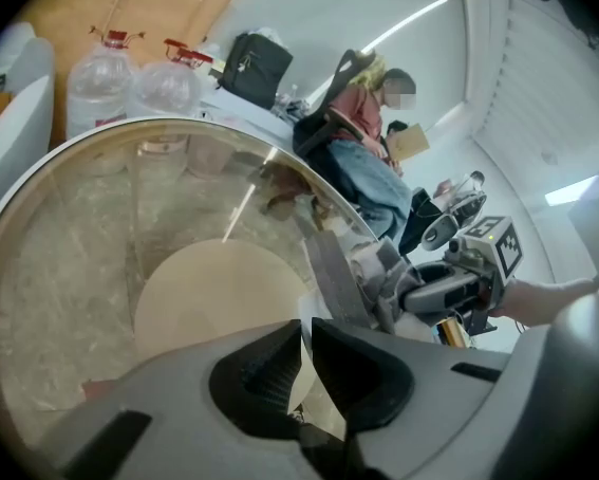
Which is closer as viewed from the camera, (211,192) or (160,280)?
(160,280)

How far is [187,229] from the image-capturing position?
1.857 feet

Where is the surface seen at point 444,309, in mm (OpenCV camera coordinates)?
(170, 81, 139)

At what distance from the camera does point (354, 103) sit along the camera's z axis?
28.33 inches

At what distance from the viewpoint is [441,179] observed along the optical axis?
7.660ft

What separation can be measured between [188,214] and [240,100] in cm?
69.9

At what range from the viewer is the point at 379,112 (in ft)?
2.79

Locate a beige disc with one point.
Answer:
[217, 289]

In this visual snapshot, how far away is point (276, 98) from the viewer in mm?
836

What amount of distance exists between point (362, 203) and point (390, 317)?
787 mm

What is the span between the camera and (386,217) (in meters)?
0.80

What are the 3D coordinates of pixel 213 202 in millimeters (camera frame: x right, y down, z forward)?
(-416, -183, 713)

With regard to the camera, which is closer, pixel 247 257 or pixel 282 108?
pixel 247 257

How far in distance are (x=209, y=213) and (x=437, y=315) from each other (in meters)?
0.81

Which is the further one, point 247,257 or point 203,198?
point 203,198

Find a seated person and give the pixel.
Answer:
[363, 128]

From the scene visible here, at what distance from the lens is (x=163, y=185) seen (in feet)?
1.81

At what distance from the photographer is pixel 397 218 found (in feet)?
2.55

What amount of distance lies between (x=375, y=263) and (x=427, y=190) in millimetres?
3358
